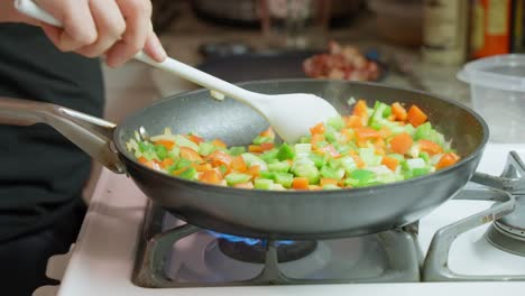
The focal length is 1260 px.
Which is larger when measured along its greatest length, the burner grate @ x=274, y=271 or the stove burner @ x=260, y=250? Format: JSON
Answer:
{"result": "burner grate"}
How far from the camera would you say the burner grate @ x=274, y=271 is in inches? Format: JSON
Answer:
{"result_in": 36.4}
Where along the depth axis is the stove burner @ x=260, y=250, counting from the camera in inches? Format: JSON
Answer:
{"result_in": 39.3}
